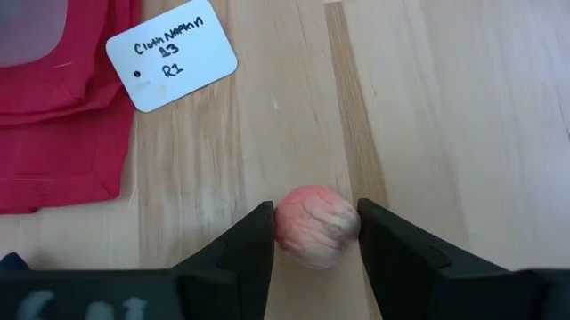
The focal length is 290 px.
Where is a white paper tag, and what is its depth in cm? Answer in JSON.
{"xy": [171, 54], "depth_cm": 12.8}
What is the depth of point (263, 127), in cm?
12.6
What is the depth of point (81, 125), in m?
0.125
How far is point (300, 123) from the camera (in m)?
0.126
